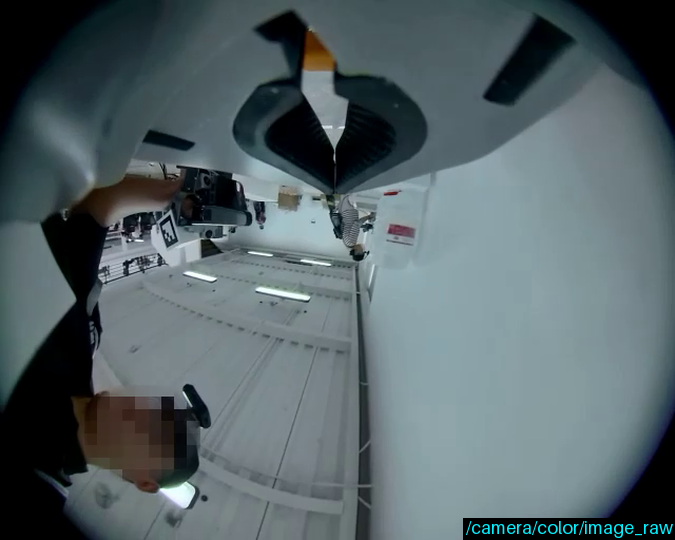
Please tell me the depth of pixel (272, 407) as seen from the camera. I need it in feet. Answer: About 4.1 ft.
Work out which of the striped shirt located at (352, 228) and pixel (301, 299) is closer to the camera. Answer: The striped shirt located at (352, 228) is closer.
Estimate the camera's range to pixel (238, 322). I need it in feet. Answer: About 7.5 ft from the camera.
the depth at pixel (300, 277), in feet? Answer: Estimated at 15.4 ft.
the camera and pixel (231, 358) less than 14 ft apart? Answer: yes
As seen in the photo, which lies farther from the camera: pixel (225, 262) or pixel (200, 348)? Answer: Pixel (225, 262) is deeper.
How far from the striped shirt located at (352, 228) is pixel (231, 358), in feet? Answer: The distance is about 8.4 ft.
